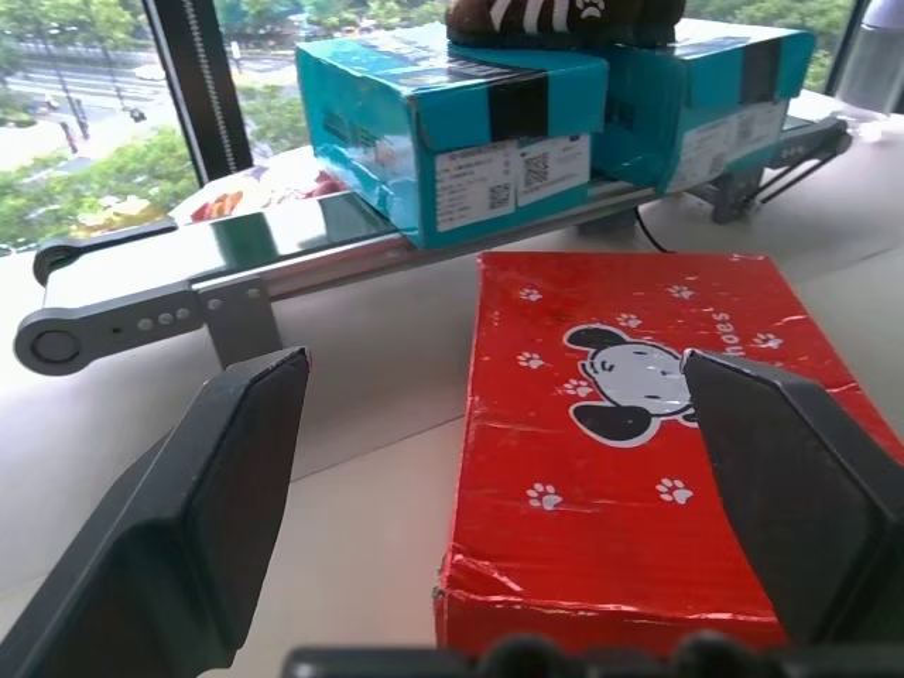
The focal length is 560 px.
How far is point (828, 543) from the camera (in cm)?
6.6
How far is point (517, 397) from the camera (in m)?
0.23
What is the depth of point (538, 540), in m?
0.17
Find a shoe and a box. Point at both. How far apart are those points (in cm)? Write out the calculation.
Shoe: pixel (523, 24), depth: about 34.0 cm
Box: pixel (462, 141), depth: about 28.4 cm
Offset in the image plane: about 10.0 cm
Depth offset = 34.0 - 28.4 = 5.6 cm
Total distance = sqrt(offset in the image plane^2 + depth offset^2) = sqrt(10.0^2 + 5.6^2) = 11.5 cm
